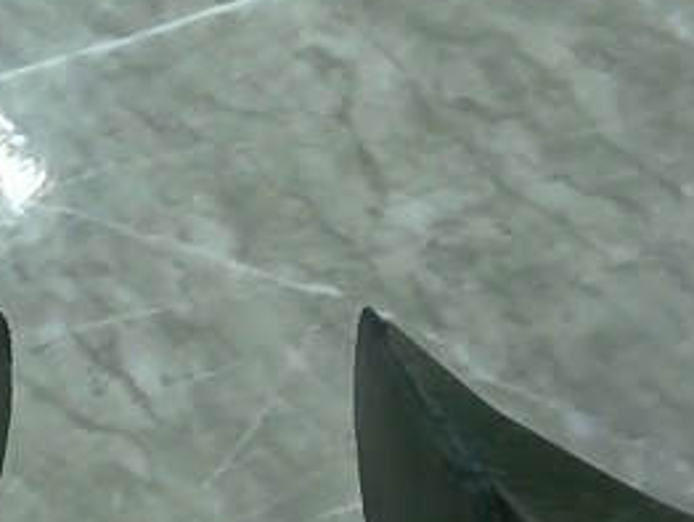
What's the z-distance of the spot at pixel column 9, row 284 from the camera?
I'd say 29.2 cm.
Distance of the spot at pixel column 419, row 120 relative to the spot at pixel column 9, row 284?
~12.5 cm
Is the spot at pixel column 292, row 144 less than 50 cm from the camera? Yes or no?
Yes.
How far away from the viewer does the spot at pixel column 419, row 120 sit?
It's roughly 28.1 cm from the lens.
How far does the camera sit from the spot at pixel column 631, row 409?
28.7 cm or so.
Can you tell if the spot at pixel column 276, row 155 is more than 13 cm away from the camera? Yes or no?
Yes.
